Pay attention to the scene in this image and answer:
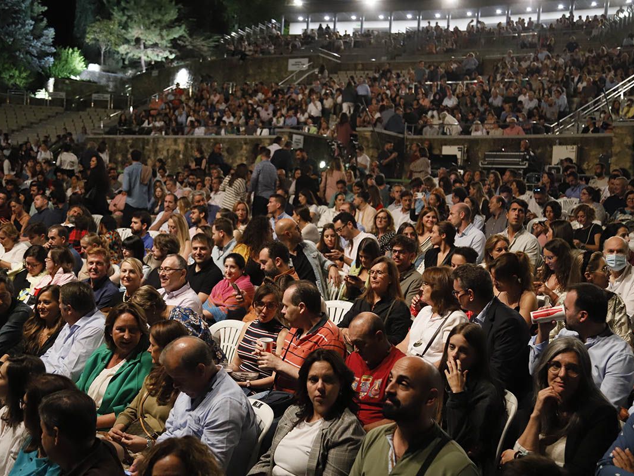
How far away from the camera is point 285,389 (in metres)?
4.58

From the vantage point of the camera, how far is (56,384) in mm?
3730

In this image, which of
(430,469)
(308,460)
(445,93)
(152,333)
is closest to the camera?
(430,469)

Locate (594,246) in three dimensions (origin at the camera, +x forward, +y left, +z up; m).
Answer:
(7.73, -2.91, -0.09)

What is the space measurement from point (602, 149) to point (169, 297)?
39.2ft

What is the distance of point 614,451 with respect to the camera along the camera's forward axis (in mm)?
3100

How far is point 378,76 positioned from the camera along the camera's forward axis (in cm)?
2333

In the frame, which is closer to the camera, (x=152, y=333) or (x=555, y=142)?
(x=152, y=333)

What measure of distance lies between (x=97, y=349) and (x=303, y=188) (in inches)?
287

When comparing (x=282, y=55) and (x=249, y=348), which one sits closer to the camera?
(x=249, y=348)

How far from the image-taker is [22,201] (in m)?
12.0

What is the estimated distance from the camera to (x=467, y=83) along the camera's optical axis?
20.0 metres

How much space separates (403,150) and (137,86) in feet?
57.2

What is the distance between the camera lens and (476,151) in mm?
16453

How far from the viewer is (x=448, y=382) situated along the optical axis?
3.73 meters

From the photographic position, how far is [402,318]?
510 centimetres

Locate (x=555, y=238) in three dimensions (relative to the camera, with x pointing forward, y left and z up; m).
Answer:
(6.49, -2.10, 0.00)

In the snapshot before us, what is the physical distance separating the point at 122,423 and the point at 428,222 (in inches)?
174

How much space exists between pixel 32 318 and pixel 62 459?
2657 mm

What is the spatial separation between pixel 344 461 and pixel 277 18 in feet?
128

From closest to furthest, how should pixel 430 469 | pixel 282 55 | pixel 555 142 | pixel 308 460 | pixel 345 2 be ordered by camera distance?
pixel 430 469 < pixel 308 460 < pixel 555 142 < pixel 282 55 < pixel 345 2

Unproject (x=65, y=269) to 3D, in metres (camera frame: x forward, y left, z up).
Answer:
(6.75, 2.28, -0.28)

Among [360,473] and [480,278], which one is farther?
[480,278]
